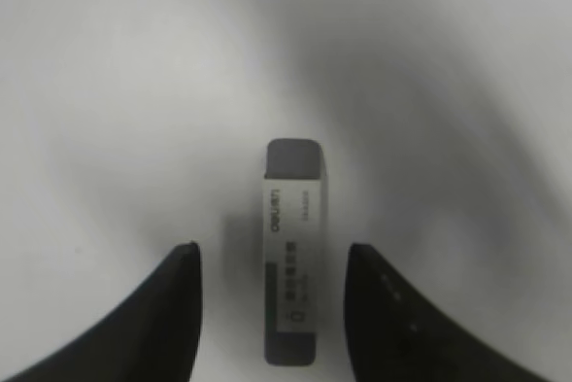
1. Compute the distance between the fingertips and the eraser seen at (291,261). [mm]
~16 millimeters
